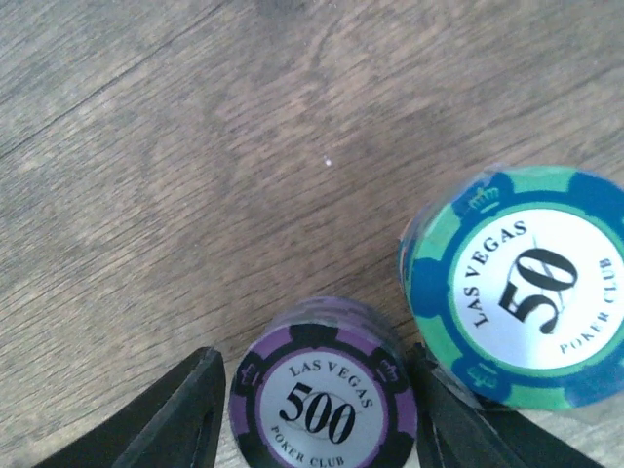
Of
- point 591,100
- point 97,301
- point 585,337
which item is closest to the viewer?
point 585,337

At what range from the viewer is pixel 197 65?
105 millimetres

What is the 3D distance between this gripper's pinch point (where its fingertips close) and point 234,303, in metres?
0.029

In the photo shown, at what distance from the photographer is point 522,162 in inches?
3.67

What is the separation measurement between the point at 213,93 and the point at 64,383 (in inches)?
3.80

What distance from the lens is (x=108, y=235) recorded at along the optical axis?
0.110 meters

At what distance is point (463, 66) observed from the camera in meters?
0.095

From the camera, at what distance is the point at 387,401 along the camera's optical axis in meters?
0.075

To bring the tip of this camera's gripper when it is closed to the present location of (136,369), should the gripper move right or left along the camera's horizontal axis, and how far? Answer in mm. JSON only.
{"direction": "left", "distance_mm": 52}

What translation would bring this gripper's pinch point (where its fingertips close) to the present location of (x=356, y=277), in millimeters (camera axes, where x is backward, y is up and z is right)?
(-5, 23, 11)

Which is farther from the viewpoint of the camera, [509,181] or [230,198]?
[230,198]

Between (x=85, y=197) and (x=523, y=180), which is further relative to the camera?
(x=85, y=197)

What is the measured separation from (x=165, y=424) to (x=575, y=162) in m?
0.105

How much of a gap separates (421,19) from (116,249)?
0.104m

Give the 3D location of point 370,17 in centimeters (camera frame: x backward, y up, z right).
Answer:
(-9.8, 5.6, 1.6)

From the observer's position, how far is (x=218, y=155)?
10.5 centimetres

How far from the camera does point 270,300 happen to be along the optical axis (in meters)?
0.103

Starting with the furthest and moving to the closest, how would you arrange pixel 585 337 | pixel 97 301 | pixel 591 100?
pixel 97 301 → pixel 591 100 → pixel 585 337

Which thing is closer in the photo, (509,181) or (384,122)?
(509,181)

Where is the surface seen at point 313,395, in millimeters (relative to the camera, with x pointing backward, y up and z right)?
(-77, -33, 1)

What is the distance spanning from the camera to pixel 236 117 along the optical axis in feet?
0.341

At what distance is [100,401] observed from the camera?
111 mm

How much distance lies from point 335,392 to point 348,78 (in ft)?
0.250

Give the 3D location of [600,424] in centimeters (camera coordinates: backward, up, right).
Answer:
(-9.2, -4.6, 7.0)

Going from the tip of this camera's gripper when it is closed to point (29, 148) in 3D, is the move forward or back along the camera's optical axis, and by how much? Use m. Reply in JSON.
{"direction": "forward", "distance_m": 0.019}

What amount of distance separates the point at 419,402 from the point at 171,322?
70 mm

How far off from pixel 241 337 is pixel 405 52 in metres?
0.087
